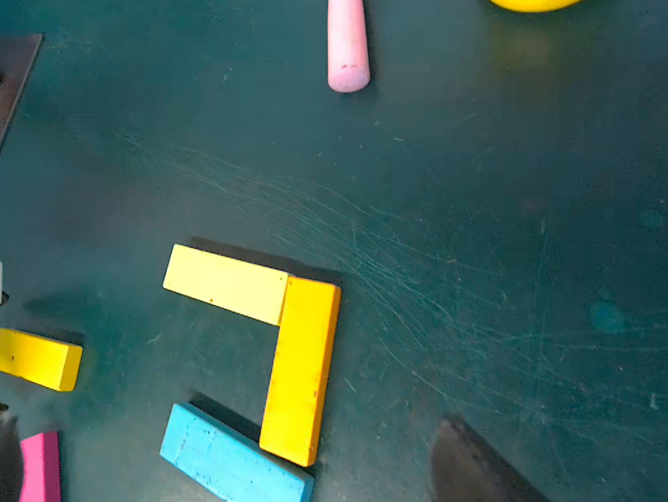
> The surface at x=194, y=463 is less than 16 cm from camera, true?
no
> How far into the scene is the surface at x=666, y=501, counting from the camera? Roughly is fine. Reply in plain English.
Approximately 23 cm.
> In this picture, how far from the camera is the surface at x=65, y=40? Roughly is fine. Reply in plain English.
I'd say 44 cm.
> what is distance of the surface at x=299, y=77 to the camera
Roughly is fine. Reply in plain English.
Somewhere near 33 cm.
